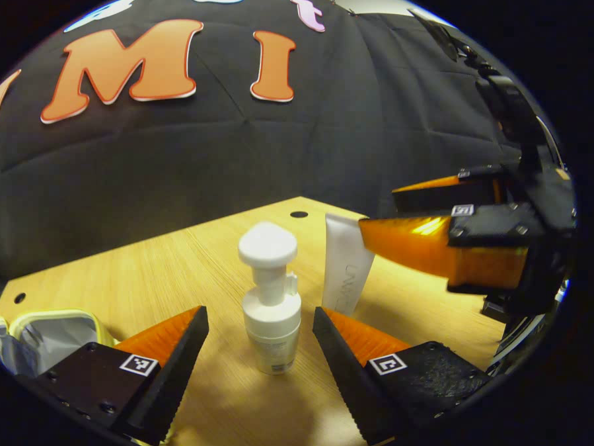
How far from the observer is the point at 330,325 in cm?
12.1

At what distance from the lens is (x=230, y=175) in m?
0.579

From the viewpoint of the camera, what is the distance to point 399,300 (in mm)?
320

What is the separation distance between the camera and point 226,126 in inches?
19.87

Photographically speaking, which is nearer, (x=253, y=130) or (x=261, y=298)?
(x=261, y=298)

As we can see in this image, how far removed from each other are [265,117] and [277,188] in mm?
279

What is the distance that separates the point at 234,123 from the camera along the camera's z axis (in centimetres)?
51.9

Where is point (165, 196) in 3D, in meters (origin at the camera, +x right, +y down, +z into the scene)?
(-0.340, -0.081, 0.471)

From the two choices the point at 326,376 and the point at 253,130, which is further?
the point at 253,130

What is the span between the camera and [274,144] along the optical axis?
64.3cm

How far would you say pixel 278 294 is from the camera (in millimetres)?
129

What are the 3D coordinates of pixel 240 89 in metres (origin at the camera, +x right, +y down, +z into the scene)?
(-0.141, -0.436, 0.478)

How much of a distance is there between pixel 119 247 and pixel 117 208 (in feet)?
0.404

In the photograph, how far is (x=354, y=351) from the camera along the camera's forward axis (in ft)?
0.293

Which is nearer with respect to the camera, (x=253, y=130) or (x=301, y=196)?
(x=253, y=130)

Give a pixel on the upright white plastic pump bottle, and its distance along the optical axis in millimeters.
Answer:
(270, 295), 128 millimeters

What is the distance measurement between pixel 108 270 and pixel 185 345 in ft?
1.360

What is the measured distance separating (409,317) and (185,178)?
24.15 inches
